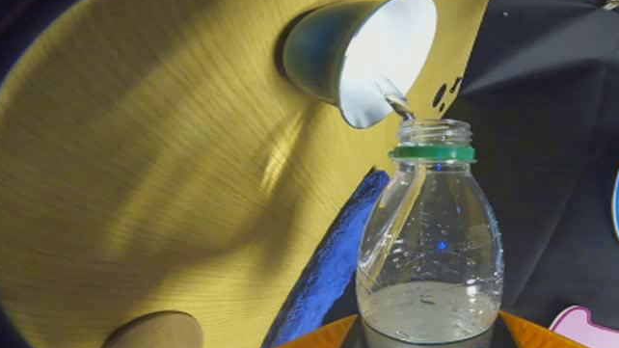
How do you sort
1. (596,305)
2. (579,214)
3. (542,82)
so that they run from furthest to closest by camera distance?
(542,82)
(579,214)
(596,305)

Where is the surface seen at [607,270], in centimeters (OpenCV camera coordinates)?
(44.1, 15.8, 24.0)

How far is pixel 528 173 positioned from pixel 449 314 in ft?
1.574

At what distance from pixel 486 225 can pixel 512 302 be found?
0.360 m

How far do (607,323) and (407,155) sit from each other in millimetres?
465

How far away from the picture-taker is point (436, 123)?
0.341ft

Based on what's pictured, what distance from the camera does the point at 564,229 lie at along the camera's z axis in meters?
0.320

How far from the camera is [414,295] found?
0.307 feet

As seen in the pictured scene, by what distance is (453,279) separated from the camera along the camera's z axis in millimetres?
89

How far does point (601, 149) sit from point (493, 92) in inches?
10.30

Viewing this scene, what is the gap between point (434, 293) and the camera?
0.091m

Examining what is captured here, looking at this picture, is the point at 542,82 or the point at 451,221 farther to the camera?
the point at 542,82

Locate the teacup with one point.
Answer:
(373, 55)

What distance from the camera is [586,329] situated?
21.2 cm

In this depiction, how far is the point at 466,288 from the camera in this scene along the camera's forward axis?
8.7 centimetres

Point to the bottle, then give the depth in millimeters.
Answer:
(431, 272), 92 millimeters

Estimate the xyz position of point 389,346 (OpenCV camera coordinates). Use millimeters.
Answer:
(27, 81, 98)

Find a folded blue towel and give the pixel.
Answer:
(325,277)

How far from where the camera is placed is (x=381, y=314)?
0.332ft

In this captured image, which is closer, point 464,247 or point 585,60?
point 464,247
